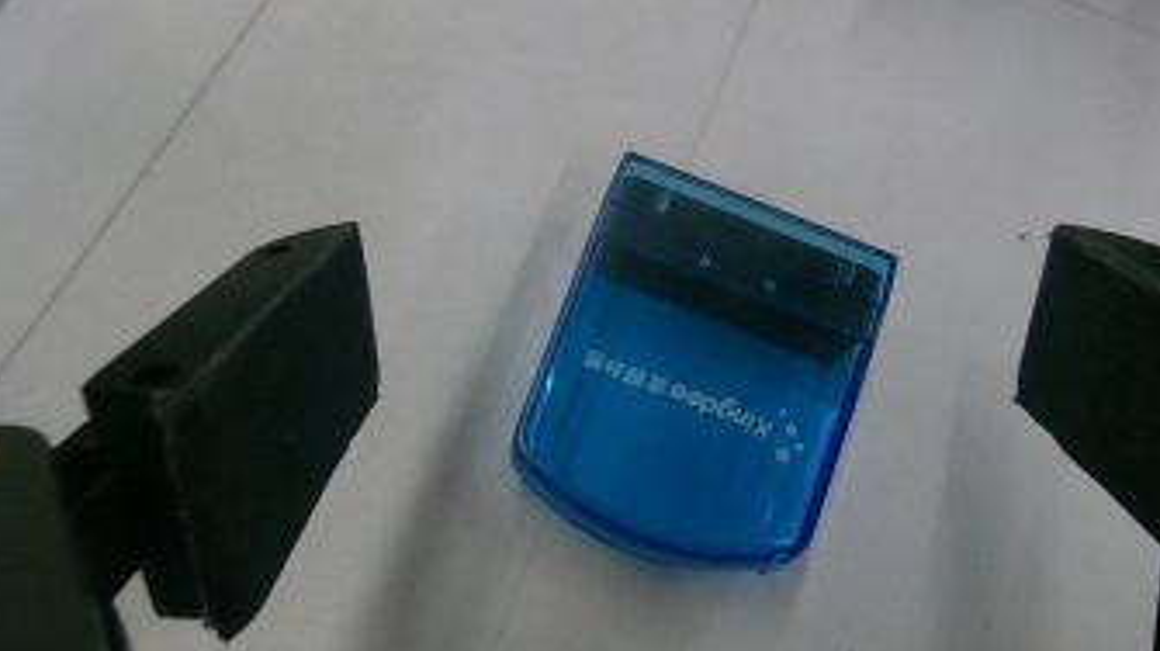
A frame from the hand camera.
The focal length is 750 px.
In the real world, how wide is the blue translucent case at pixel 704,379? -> approximately 4.9 cm
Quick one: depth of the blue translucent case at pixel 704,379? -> approximately 11.8 cm
